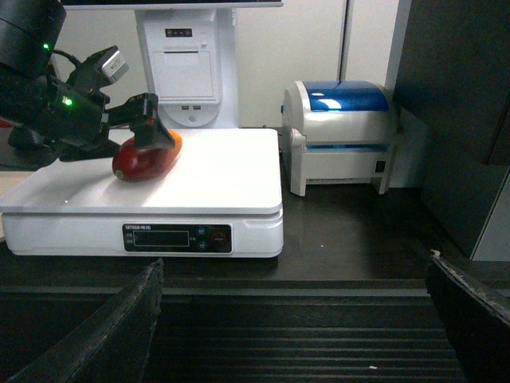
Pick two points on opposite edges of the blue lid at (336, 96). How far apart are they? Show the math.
Real size ≈ 12.0 cm
Edge pixels: (308, 96), (384, 96)
Size in pixels = 384 - 308 = 76 px
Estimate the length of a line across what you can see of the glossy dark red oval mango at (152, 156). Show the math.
Real size ≈ 9.1 cm
Edge pixels: (112, 164), (179, 151)
Size in pixels = √((179 - 112)² + (164 - 151)²) = 68 px
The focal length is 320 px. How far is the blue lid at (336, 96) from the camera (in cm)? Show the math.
Depth = focal length · real size / size in pixels = 320 · 12.0 / 76 = 50.5 cm
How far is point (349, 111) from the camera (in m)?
0.50
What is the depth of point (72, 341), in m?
0.07
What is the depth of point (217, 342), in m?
0.44
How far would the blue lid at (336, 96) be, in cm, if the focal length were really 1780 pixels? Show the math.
Depth = focal length · real size / size in pixels = 1780 · 12.0 / 76 = 281.1 cm
